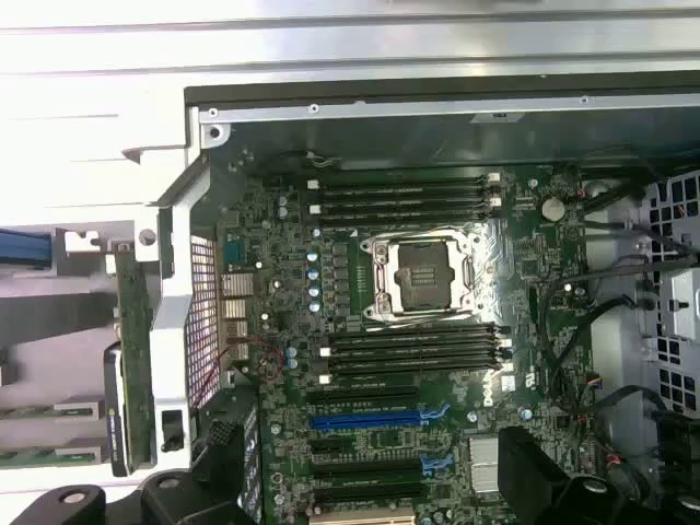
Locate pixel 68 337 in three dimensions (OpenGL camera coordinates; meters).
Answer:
(-0.240, -0.060, -0.364)

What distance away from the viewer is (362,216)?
361 mm

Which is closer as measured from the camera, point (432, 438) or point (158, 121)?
point (158, 121)

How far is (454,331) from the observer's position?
360mm

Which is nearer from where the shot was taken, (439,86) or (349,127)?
(439,86)

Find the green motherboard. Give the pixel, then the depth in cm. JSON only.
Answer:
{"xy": [514, 373], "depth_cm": 36.2}

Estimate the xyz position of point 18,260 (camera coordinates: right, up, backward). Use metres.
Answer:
(-0.233, 0.005, -0.299)

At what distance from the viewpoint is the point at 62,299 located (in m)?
0.310

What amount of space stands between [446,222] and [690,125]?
0.558 ft

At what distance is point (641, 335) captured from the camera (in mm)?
383

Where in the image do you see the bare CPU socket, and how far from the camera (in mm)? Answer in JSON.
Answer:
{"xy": [421, 275], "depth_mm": 359}

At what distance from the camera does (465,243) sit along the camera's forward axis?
361mm

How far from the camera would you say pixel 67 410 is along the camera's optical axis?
346 millimetres

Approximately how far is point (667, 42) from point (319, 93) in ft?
1.224

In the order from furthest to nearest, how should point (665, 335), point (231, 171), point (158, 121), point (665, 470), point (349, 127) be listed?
point (665, 335)
point (665, 470)
point (231, 171)
point (349, 127)
point (158, 121)

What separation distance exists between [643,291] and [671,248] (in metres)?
0.046

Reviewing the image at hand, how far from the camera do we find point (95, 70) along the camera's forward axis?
379 mm

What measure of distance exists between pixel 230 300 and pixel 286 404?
0.100 m

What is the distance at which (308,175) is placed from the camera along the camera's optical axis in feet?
1.153
